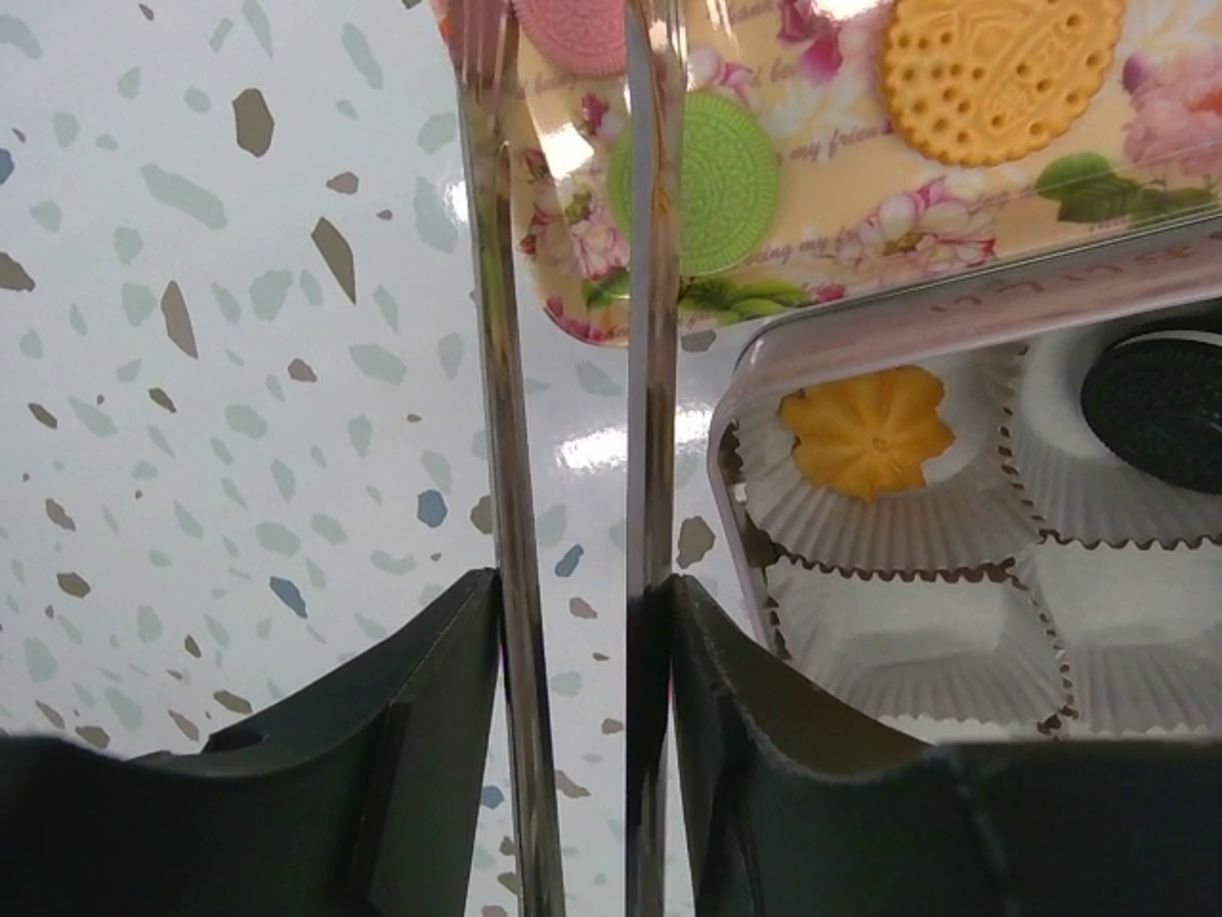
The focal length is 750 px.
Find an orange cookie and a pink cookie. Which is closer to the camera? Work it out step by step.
Orange cookie: pixel (986, 77), depth ≈ 16.0 cm
Pink cookie: pixel (575, 33), depth ≈ 18.7 cm
Compare the depths: 16.0 < 18.7
Answer: orange cookie
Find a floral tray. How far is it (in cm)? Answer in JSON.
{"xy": [875, 218], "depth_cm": 18.8}
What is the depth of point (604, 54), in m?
0.188
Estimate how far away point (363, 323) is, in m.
0.244
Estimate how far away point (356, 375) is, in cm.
25.4
